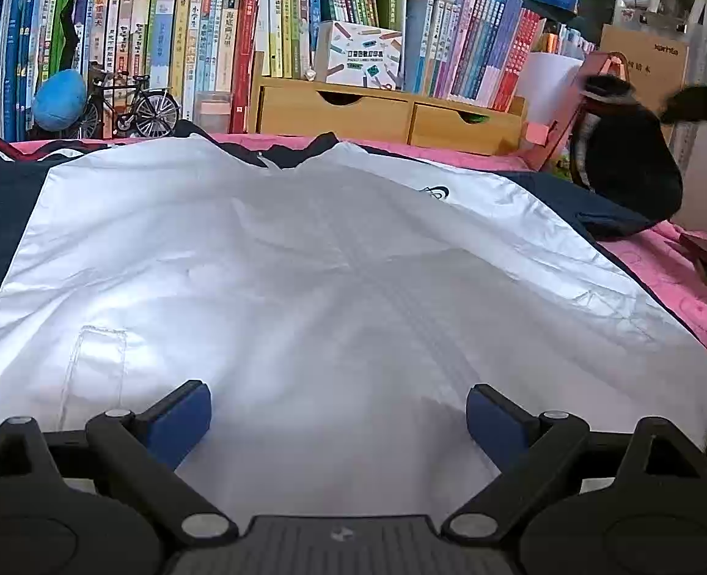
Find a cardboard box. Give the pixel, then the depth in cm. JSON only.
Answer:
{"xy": [642, 57], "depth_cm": 62.0}

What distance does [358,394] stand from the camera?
16.0 cm

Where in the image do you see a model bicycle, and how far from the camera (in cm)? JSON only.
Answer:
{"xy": [140, 106], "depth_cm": 51.9}

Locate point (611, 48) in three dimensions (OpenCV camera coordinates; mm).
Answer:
(482, -439, 663)

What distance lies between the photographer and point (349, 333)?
0.628ft

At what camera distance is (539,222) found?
36.4cm

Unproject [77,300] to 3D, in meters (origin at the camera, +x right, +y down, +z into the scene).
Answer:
(-0.119, 0.006, 0.173)

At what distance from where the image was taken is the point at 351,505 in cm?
11.9

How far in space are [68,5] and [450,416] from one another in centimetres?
59.5

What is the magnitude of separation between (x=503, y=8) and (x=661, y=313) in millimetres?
651

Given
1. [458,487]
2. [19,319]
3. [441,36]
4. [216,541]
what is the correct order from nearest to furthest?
[216,541] → [458,487] → [19,319] → [441,36]

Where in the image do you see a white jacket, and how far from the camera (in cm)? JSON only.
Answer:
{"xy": [313, 284], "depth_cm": 22.2}

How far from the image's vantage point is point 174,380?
14.6 centimetres

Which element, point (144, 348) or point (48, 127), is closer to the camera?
point (144, 348)

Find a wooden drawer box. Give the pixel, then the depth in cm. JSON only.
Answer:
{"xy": [392, 115], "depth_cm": 64.4}

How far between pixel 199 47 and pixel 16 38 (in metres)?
0.250

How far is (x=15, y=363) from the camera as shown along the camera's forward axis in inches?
5.22

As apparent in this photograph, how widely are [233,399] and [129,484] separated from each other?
0.260 feet

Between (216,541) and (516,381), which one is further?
(516,381)

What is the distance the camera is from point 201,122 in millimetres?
548

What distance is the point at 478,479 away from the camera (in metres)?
0.132
